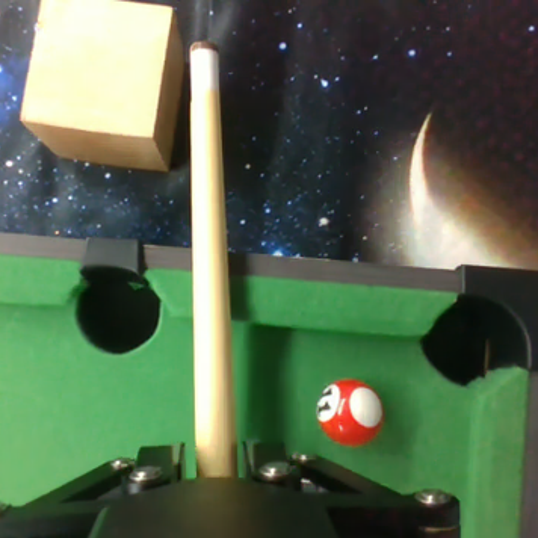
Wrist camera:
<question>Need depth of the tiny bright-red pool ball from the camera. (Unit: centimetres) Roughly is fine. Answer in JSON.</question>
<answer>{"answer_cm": 25}</answer>
